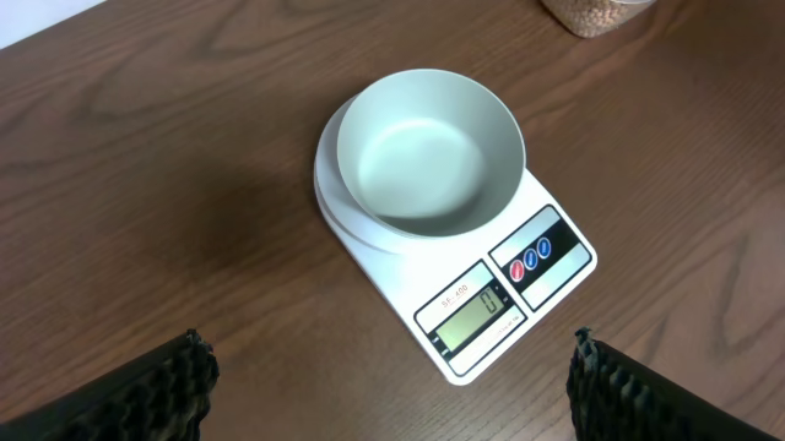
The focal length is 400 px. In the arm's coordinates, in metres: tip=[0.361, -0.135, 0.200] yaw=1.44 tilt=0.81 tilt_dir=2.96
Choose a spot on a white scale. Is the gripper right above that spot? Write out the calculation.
White scale: at (470, 292)
Where the gripper would land: (377, 364)
Gap right in the picture ≈ 0.065 m
Gap up in the picture ≈ 0.050 m
Picture right, in the arm's axes = (cos(yaw), sin(yaw)) = (cos(1.44), sin(1.44)) = (0.130, 0.991)
Picture up, in the arm's axes = (-sin(yaw), cos(yaw)) = (-0.991, 0.130)
Move = gap right * picture right + gap up * picture up = 0.065 * (0.130, 0.991) + 0.050 * (-0.991, 0.130) = (-0.041, 0.071) m
Goal = tip + move = (0.361, -0.135) + (-0.041, 0.071) = (0.320, -0.064) m
Length of the move = sqrt((-0.041)^2 + 0.071^2) = 0.082 m
Lined up (within 0.02 m)? 0.082 >= 0.02, so no
